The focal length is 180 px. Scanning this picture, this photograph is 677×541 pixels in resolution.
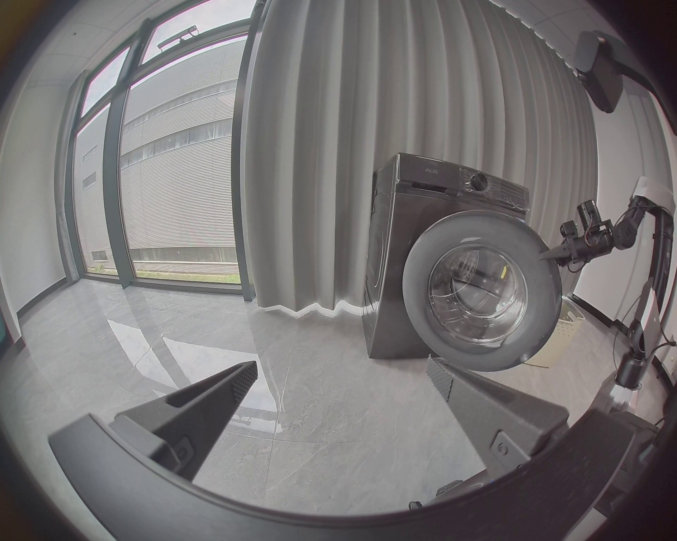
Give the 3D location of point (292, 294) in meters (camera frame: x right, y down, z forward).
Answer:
(-0.268, 0.146, 1.059)

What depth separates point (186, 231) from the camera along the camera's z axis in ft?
3.823

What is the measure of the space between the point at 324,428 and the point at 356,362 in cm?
33.5

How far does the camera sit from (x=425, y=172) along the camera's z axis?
0.484 m

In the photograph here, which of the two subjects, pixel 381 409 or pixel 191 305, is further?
pixel 191 305

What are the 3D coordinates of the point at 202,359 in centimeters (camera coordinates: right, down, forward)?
(-64.3, 42.3, 69.7)

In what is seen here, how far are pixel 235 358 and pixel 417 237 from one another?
3.026 feet

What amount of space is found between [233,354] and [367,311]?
0.694 metres

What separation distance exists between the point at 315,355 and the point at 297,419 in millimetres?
320

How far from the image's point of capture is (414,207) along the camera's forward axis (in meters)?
0.533

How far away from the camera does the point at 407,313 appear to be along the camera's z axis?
2.238ft

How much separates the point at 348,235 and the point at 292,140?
0.568 m

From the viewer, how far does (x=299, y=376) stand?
2.275 ft

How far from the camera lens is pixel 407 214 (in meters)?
0.543

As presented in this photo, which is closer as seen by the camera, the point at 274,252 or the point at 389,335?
the point at 389,335

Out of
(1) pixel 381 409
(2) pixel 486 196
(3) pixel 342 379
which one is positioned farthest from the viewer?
(3) pixel 342 379

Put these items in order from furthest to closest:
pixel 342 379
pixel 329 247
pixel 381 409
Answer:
pixel 329 247 → pixel 342 379 → pixel 381 409

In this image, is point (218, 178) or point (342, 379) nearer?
point (342, 379)

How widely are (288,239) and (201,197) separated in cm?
80.2

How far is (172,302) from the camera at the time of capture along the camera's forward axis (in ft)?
3.518

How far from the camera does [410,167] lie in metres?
0.482

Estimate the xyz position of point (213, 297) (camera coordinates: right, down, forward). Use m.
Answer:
(-0.932, 0.201, 1.210)

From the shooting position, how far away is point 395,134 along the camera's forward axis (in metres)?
0.794
